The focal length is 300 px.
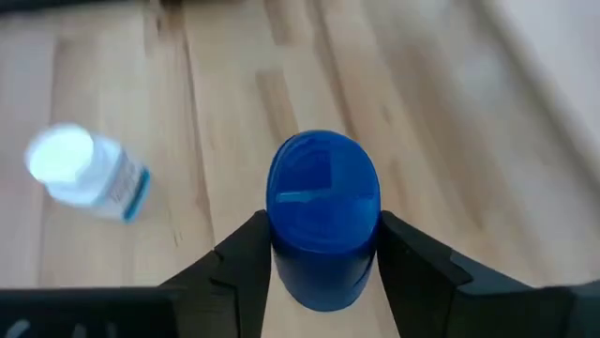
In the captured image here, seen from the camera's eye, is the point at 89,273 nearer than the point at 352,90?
Yes

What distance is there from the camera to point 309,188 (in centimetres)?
9.2

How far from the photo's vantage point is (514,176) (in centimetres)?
28.5

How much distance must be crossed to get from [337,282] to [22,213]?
0.294 meters

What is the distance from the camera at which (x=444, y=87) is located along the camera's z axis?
32.1cm

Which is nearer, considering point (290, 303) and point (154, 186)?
point (290, 303)

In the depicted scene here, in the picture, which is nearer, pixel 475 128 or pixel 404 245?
pixel 404 245

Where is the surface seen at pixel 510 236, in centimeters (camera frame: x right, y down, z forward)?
(18.4, 5.7, 26.3)

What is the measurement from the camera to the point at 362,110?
0.306m

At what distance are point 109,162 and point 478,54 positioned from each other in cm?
37.9

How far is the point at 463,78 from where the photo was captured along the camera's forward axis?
1.070 ft

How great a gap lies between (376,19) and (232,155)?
0.234m

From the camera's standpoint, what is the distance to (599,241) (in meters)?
0.264

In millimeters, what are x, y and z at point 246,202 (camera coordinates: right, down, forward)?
(-46, 27, 266)

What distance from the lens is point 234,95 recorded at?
30.7 centimetres

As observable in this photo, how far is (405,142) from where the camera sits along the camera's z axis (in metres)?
0.294

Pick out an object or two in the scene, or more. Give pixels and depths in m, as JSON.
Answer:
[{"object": "blue-topped bottle", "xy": [322, 221], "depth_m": 0.089}]

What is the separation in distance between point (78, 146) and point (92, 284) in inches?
4.54
